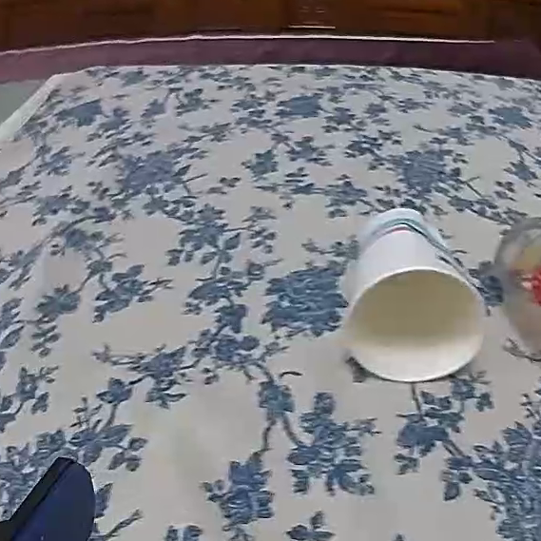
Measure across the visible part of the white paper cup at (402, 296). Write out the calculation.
True size ≈ 6.8 cm
Edge pixels: (343, 296), (481, 296)
Size in pixels = 481 − 343 = 138 px
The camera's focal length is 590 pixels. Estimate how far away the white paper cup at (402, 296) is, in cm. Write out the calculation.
Depth = focal length × true size / size in pixels = 590 × 6.8 / 138 = 29.1 cm
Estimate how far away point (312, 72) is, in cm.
67.9
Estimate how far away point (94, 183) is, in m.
0.45
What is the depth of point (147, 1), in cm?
120.3
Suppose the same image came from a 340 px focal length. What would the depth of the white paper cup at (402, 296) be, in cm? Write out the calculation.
Depth = focal length × true size / size in pixels = 340 × 6.8 / 138 = 16.8 cm
